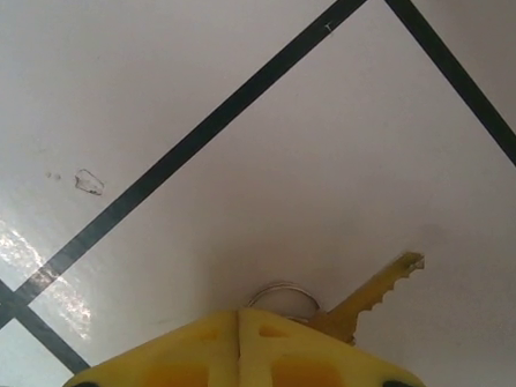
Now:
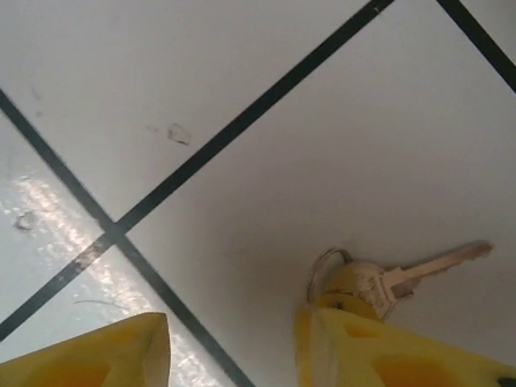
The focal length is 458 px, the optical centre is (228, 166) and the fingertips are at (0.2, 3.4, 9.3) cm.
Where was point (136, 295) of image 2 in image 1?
[46, 375]
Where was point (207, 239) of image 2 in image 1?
[129, 306]
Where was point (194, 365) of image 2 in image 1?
out of view
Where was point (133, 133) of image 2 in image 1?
[29, 182]
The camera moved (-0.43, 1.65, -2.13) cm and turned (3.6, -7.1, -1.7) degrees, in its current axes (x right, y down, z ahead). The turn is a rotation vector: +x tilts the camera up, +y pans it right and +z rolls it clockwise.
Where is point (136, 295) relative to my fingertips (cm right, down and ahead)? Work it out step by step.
Same point in image 1: (46, 375)
Lens distortion: small
Without the rotation = (46, 375) rotated by (-3.6, 7.1, 1.7) degrees = (98, 397)
Parallax in y = 397 − 295 = 102 px
Pixels from centre = 397 − 166 = 231 px
Depth = (focal length × move down − pixels from centre × move ahead) / parallax = (458 × 1.65 − 231 × (-2.13)) / 102 = (755.7 − (-492.03)) / 102 = 1247.73 / 102 = 12.2 cm
Right of the camera = (x − centre x) × depth / focal length = (136 − 228) × 12.2 / 458 = -2.5 cm
Down from the camera = (y − centre y) × depth / focal length = (295 − 166) × 12.2 / 458 = 3.4 cm
Offset = (right, down, depth) − fingertips = (-2.5, 3.4, 12.2) − (0.2, 3.4, 9.3) = (-2.7, 0.0, 2.9) cm
Between the fingers? no
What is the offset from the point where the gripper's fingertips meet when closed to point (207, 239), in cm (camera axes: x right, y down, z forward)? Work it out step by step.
Same point in image 1: (129, 306)
Lens distortion: small
Without the rotation = (129, 306) rotated by (-3.6, 7.1, 1.7) degrees = (181, 333)
Parallax in y = 333 − 239 = 94 px
Pixels from centre = 333 − 166 = 167 px
Depth = (focal length × move down − pixels from centre × move ahead) / parallax = (458 × 1.65 − 167 × (-2.13)) / 94 = (755.7 − (-355.71)) / 94 = 1111.41 / 94 = 11.8 cm
Right of the camera = (x − centre x) × depth / focal length = (207 − 228) × 11.8 / 458 = -0.5 cm
Down from the camera = (y − centre y) × depth / focal length = (239 − 166) × 11.8 / 458 = 1.9 cm
Offset = (right, down, depth) − fingertips = (-0.5, 1.9, 11.8) − (0.2, 3.4, 9.3) = (-0.7, -1.5, 2.5) cm
Between the fingers? no
